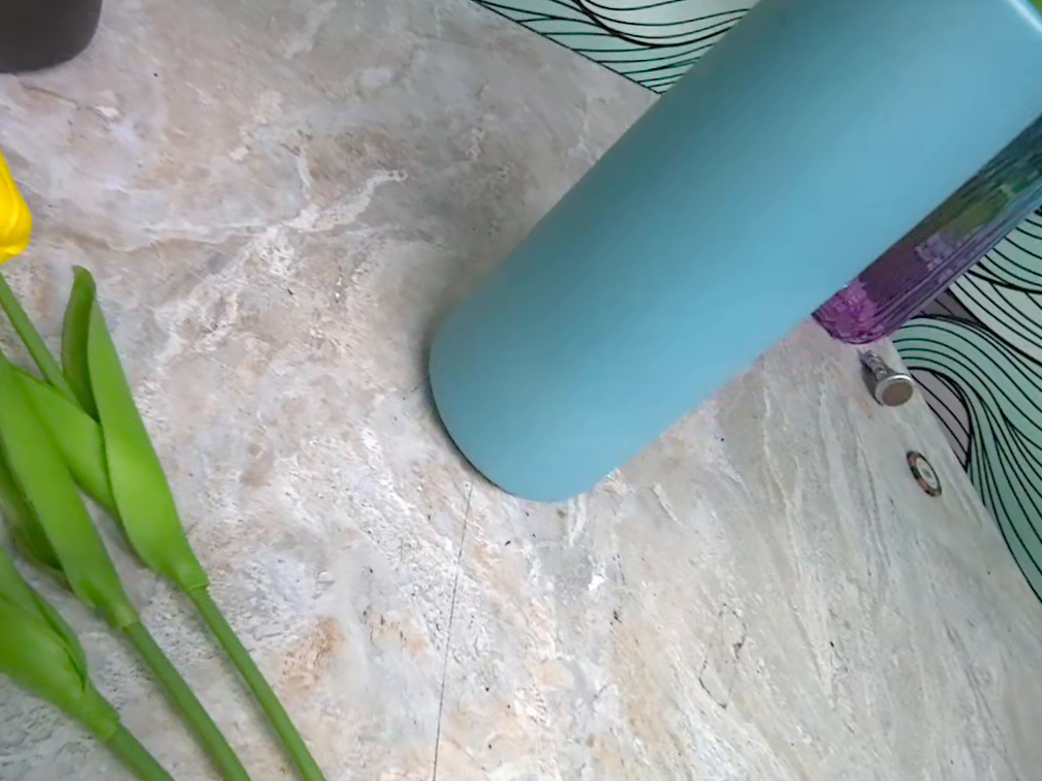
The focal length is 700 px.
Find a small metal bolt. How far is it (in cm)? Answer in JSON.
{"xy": [891, 385], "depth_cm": 60.7}
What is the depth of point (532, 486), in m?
0.30
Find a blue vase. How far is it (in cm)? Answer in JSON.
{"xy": [891, 66], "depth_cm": 17.8}
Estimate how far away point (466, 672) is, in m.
0.26
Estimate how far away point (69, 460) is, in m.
0.21
